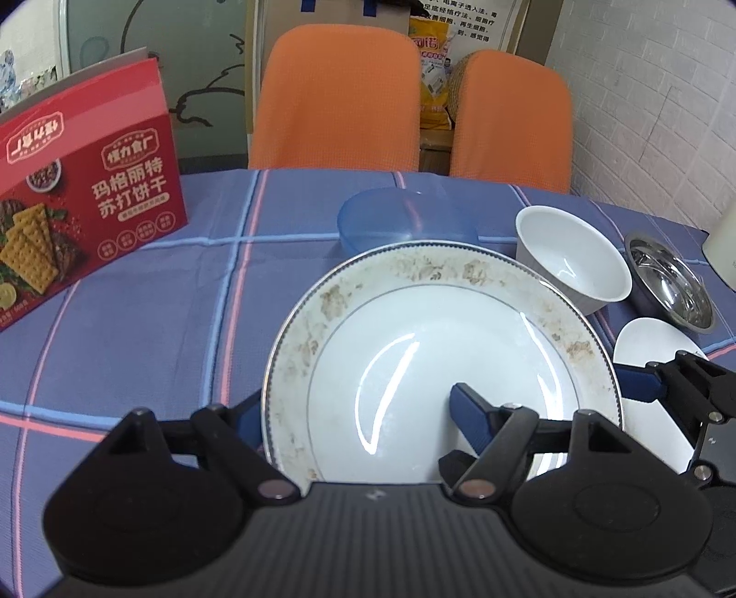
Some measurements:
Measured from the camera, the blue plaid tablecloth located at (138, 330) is 7.6 inches away.
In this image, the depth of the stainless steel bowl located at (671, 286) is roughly 11.3 inches.
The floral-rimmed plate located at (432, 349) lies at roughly 6.4 inches from the camera.
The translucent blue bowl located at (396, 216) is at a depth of 11.0 inches.
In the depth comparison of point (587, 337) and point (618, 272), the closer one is point (587, 337).
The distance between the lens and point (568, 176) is 32.4 inches.
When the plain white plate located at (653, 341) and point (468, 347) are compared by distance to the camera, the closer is point (468, 347).
